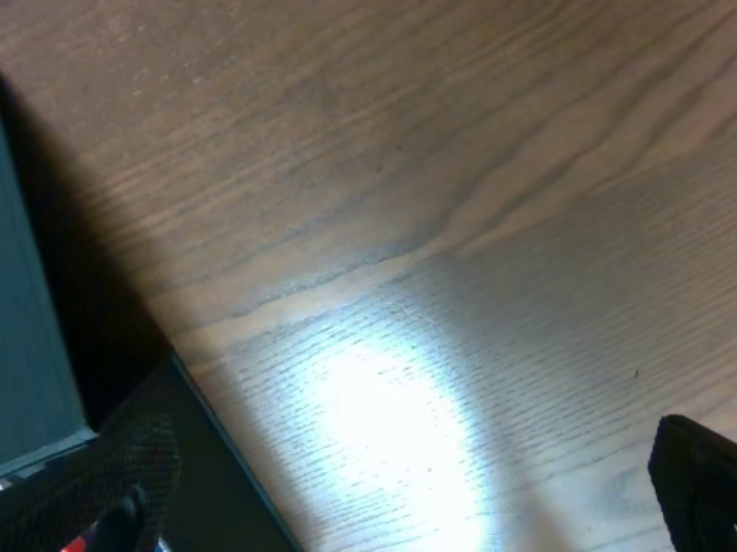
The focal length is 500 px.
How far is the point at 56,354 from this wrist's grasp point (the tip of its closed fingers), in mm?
180

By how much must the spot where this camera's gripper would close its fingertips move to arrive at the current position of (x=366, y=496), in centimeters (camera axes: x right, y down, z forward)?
(-0.9, 10.5, 22.1)

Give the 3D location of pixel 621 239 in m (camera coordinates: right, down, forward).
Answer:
(0.138, -0.020, 0.261)

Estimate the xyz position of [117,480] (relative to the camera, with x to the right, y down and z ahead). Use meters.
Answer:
(-0.039, 0.032, 0.081)

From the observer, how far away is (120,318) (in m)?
0.28

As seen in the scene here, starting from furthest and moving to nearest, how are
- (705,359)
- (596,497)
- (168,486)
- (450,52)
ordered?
(596,497), (705,359), (450,52), (168,486)

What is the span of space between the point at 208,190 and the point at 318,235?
0.195 feet

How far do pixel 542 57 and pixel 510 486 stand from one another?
0.833ft

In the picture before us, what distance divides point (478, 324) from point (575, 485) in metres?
0.13

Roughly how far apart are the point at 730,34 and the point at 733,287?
0.444 ft

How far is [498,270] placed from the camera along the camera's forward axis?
10.57 inches

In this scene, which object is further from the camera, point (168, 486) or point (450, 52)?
point (450, 52)

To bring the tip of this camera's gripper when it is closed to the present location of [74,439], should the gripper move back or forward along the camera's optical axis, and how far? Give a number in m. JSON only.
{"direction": "forward", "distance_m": 0.113}

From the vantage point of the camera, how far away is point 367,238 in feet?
0.87

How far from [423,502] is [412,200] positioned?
0.19m

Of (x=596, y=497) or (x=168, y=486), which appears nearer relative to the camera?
(x=168, y=486)

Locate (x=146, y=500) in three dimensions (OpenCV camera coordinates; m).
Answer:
(-0.038, 0.039, 0.089)

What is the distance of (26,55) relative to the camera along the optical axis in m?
0.24

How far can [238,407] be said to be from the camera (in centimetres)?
29.8

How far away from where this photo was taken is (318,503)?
0.32 metres

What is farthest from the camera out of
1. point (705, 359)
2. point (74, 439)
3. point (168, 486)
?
point (705, 359)

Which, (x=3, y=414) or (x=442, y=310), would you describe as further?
(x=442, y=310)

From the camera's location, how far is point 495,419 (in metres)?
0.30

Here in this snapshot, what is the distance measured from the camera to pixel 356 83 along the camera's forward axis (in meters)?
0.24

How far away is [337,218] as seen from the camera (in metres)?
0.26

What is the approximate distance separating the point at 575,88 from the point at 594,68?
0.52 inches

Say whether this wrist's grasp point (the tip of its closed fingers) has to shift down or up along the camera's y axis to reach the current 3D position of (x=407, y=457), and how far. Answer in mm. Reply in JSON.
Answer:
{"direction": "down", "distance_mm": 78}
